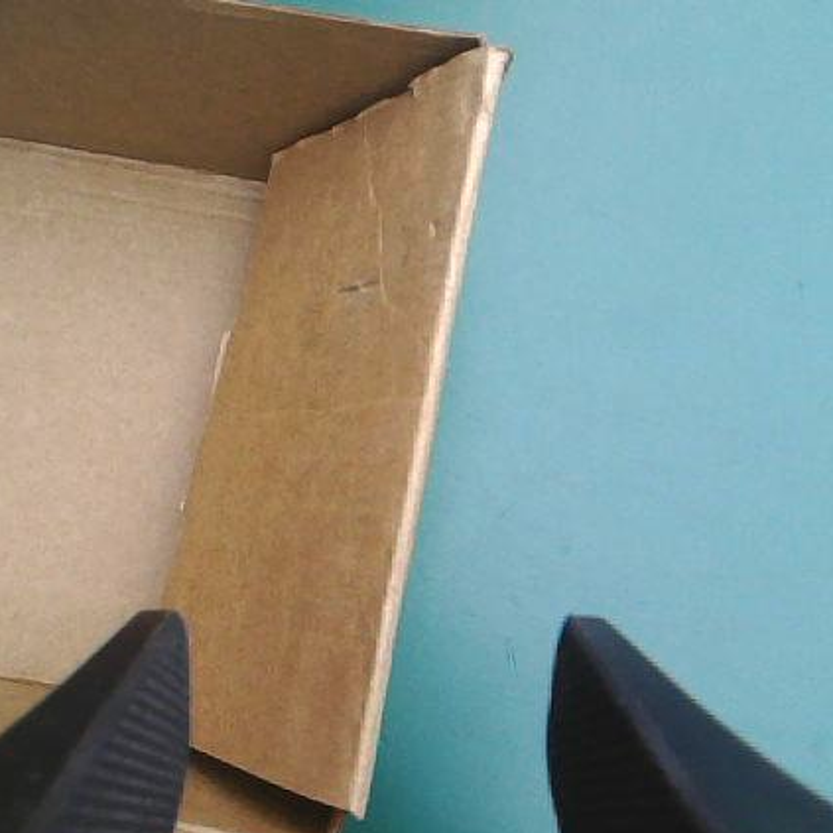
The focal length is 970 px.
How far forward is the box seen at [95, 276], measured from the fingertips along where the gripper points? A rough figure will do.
The box seen at [95, 276]: 23 cm.
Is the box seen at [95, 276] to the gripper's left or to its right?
From what I can see, left.
